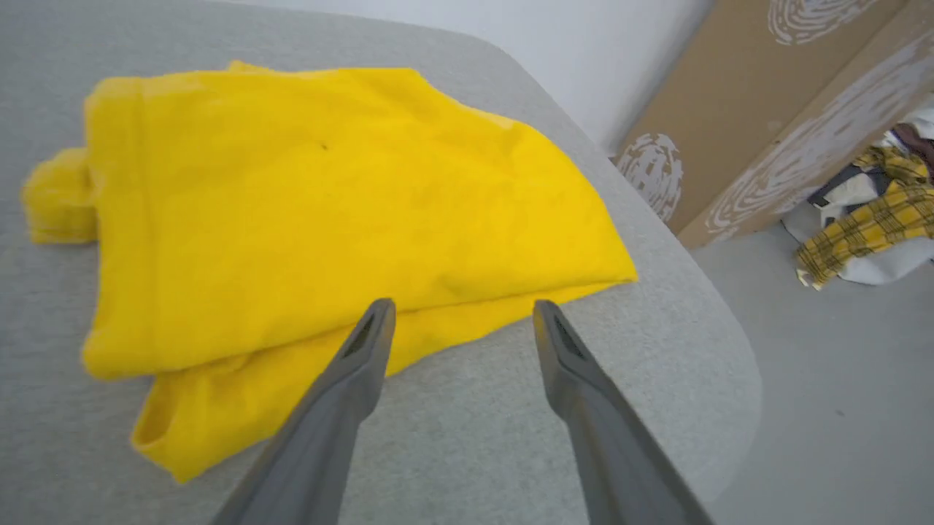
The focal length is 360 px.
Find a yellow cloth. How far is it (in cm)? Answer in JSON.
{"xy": [303, 194], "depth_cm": 14.7}
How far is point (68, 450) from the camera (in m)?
0.108
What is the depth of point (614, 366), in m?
0.190
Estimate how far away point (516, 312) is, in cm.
18.2
